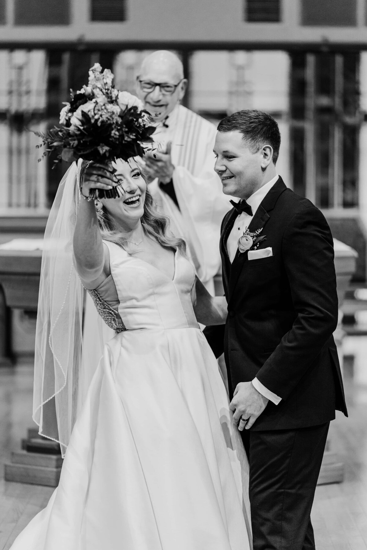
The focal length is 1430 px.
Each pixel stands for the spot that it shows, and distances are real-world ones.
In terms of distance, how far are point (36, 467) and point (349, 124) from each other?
29.7 ft

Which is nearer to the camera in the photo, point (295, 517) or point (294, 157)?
point (295, 517)

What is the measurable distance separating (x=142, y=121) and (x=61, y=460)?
155 inches

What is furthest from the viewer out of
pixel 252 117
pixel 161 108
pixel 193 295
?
pixel 161 108

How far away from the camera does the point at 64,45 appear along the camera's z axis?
15250mm

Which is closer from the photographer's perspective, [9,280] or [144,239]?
[144,239]

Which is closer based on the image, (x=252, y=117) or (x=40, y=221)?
(x=252, y=117)

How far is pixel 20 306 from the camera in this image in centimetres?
812

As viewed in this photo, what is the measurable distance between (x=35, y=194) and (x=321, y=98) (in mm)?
3320

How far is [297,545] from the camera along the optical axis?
4223mm

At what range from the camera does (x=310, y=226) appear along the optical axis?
13.4ft

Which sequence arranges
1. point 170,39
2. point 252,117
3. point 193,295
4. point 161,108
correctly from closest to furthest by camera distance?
1. point 252,117
2. point 193,295
3. point 161,108
4. point 170,39

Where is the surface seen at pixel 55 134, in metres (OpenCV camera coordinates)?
(-0.35, -0.38, 3.90)

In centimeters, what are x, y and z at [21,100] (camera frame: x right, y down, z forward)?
(-176, -190, 1555)

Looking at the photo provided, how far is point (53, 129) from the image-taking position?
13.0ft

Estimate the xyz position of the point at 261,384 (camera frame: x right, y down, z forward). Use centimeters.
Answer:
(23, 32, 414)

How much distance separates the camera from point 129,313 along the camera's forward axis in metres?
4.61

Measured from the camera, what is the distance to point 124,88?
15336 mm

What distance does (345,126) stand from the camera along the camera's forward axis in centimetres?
1585

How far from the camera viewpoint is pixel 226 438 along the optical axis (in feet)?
15.4

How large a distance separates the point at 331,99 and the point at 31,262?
27.8ft

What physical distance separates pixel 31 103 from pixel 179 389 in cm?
1139

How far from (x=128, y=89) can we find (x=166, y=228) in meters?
10.6
